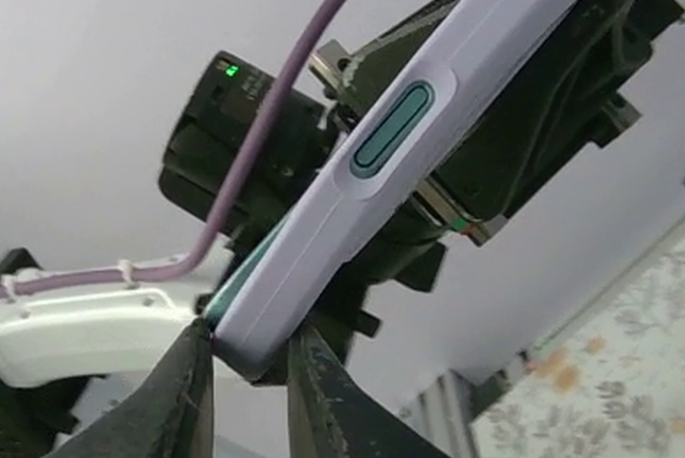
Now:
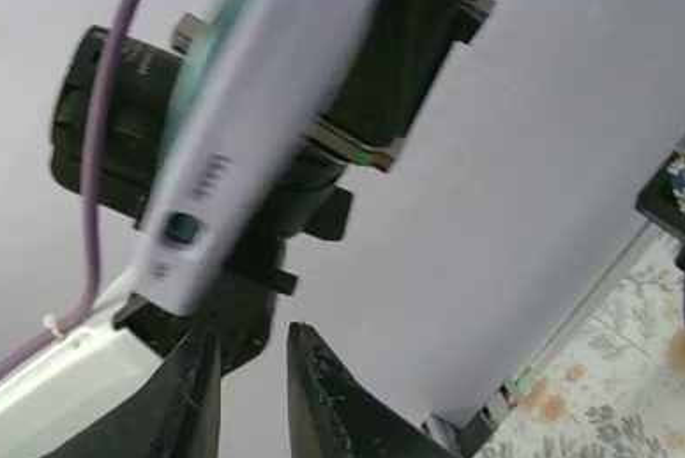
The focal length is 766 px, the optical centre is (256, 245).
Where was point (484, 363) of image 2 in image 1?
[510, 325]
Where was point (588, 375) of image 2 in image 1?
[608, 350]
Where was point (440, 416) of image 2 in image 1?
[458, 372]
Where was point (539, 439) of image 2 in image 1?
[547, 407]
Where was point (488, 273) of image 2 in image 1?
[525, 234]
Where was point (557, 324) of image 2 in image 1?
[590, 295]
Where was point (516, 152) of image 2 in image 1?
hidden
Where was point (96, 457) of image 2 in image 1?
on the gripper
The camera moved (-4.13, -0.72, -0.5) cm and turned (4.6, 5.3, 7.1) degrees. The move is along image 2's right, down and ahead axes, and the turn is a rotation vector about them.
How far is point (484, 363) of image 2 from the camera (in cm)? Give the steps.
In image 1: (510, 325)
Lens distortion: small
Corrected for the turn = (510, 325) rotated by (-4.6, -5.3, -7.1) degrees = (447, 357)
Disparity in x = 447 - 484 = -37 px
Pixels from centre = 447 - 256 = 191 px
Depth = (focal length * move right - pixels from centre * move ahead) / disparity = (766 * (-4.13) - 191 * (-0.5)) / (-37) = (-3163.58 - (-95.5)) / (-37) = -3068.08 / (-37) = 82.9 cm
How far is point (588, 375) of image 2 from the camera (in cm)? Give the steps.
In image 1: (608, 350)
Lens distortion: small
Corrected for the turn = (608, 350) rotated by (-4.6, -5.3, -7.1) degrees = (543, 369)
Disparity in x = 543 - 588 = -45 px
Pixels from centre = 543 - 256 = 287 px
Depth = (focal length * move right - pixels from centre * move ahead) / disparity = (766 * (-4.13) - 287 * (-0.5)) / (-45) = (-3163.58 - (-143.5)) / (-45) = -3020.08 / (-45) = 67.1 cm
